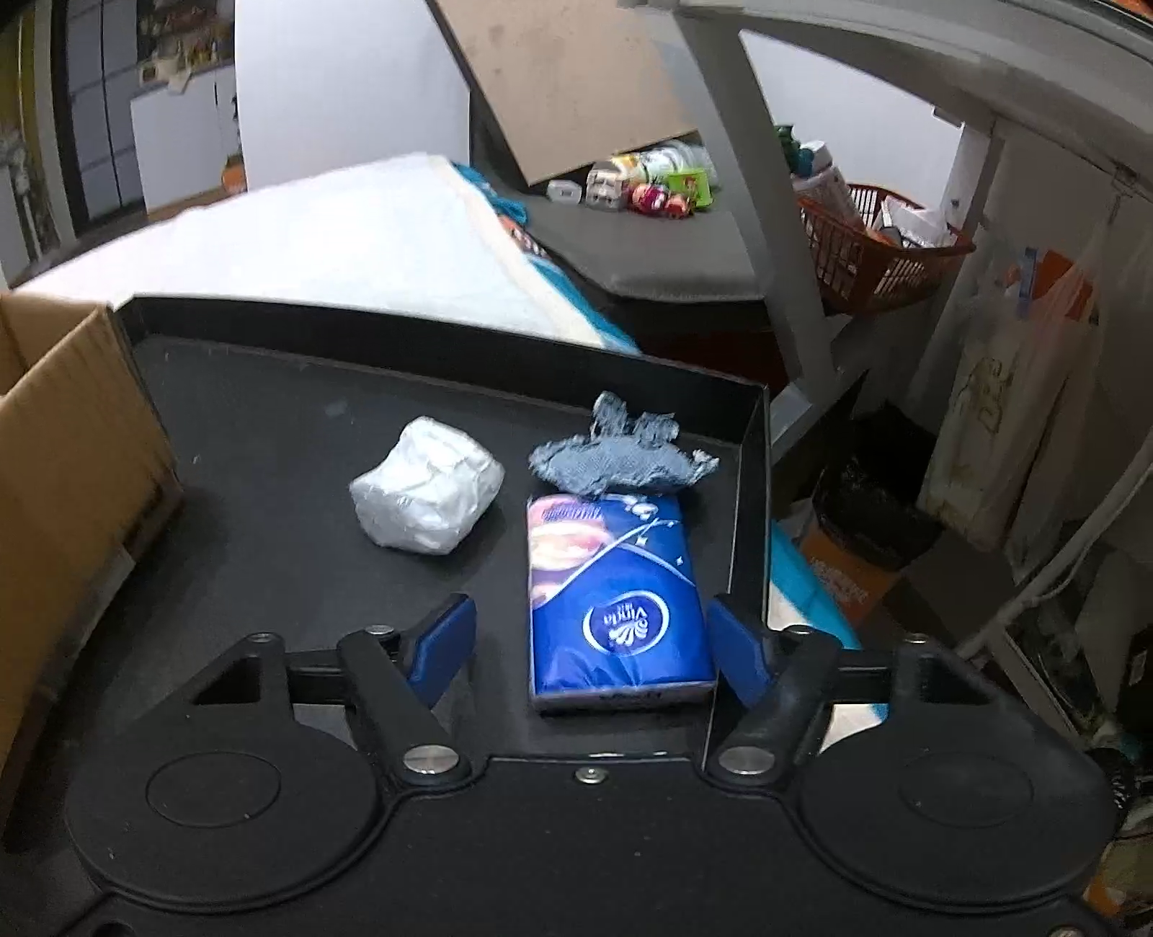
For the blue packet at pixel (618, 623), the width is 5 cm.
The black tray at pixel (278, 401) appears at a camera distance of 24 cm.
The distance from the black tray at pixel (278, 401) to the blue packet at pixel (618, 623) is 20 cm.
